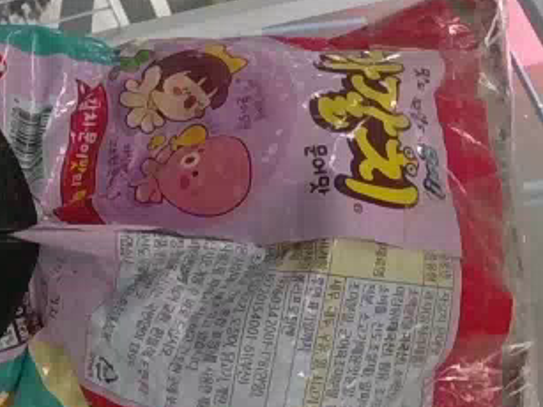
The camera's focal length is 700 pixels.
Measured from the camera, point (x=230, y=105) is 0.18 metres away.
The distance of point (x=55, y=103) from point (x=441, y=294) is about 0.12 metres.
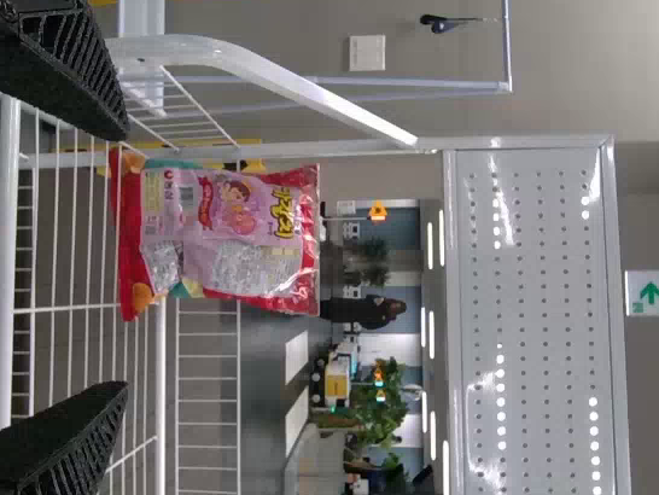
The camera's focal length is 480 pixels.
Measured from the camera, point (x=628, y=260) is 2.35 metres away.
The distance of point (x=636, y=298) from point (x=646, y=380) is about 0.41 metres.
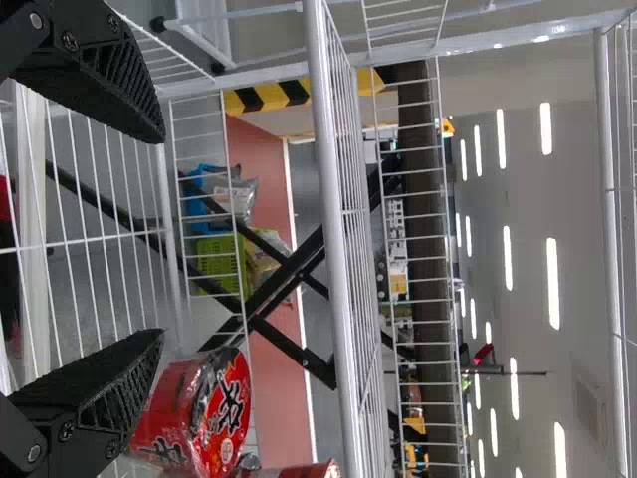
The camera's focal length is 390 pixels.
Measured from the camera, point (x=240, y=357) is 0.48 metres away.
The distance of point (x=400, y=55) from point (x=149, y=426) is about 0.49 metres.
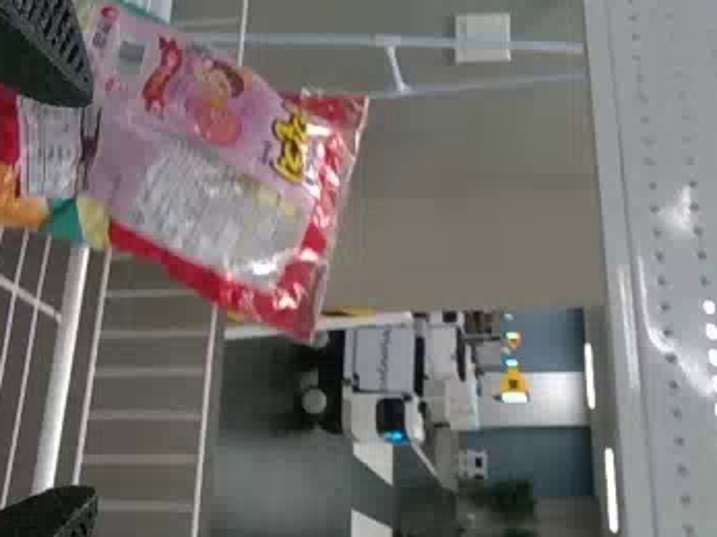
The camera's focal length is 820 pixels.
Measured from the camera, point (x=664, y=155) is 0.51 metres away.
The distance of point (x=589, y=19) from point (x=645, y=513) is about 0.33 metres.
